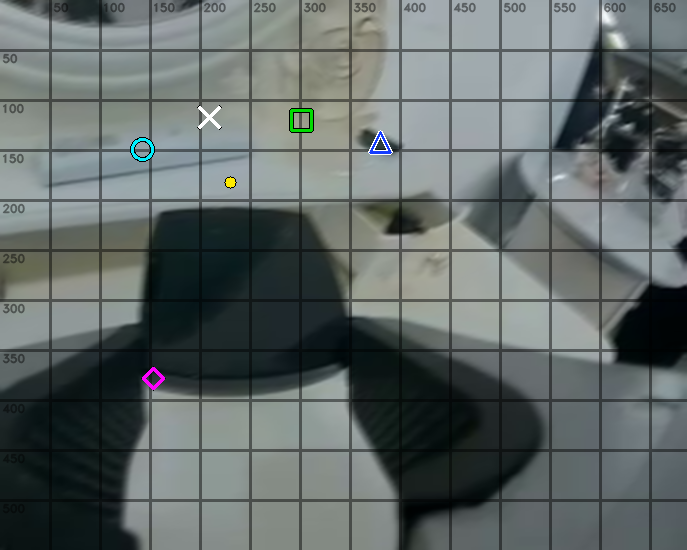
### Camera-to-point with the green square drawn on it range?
about 14.3 inches

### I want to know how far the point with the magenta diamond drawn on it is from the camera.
about 2.5 inches

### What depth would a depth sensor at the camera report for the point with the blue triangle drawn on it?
about 16.3 inches

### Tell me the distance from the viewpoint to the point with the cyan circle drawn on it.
about 8.2 inches

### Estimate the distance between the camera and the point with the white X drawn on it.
about 11.4 inches

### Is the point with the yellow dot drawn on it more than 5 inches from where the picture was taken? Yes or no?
yes

